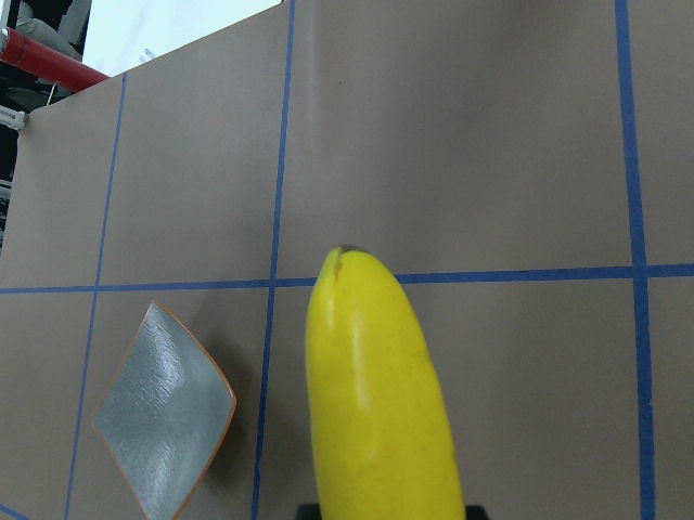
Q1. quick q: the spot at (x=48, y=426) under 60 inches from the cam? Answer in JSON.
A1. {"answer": true}

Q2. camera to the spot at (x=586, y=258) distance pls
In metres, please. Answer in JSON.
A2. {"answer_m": 0.433}

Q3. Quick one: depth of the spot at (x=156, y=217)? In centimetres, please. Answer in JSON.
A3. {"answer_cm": 79.6}

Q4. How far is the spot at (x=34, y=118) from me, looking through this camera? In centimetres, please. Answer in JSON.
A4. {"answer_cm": 111.3}

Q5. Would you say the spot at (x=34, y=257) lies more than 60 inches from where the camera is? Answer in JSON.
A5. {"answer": false}

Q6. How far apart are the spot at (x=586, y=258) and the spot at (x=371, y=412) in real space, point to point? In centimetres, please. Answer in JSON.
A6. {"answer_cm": 36.0}

